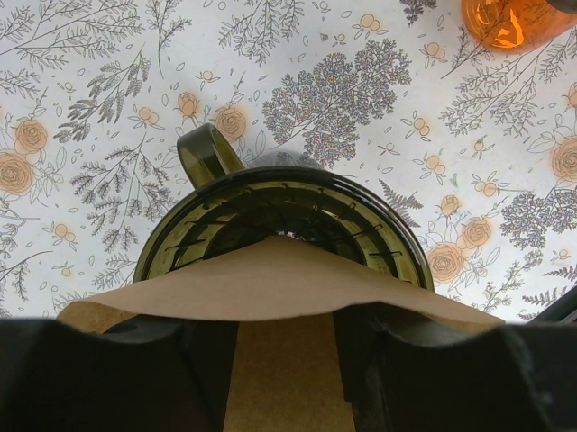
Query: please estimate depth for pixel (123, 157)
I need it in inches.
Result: approx. 12.3 in
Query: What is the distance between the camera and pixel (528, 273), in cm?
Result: approx. 34.2 cm
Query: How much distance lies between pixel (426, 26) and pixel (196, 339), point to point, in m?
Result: approx. 0.310 m
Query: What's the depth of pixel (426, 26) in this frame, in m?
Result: approx. 0.287 m
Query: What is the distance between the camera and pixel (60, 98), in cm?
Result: approx. 30.0 cm
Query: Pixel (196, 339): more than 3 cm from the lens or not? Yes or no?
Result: yes
